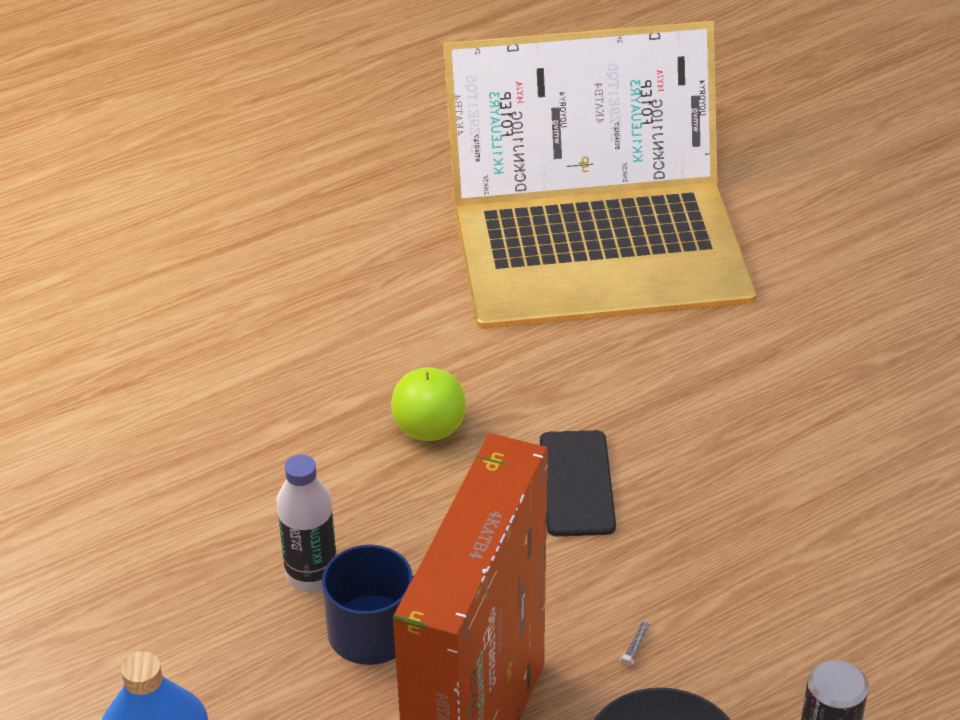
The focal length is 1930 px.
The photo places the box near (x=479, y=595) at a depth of 1.57 m.
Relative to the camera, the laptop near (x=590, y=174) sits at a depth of 2.40 m.
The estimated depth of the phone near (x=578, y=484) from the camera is 2.05 m.
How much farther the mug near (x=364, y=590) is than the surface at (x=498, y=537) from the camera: 0.34 m.
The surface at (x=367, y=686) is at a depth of 1.86 m.
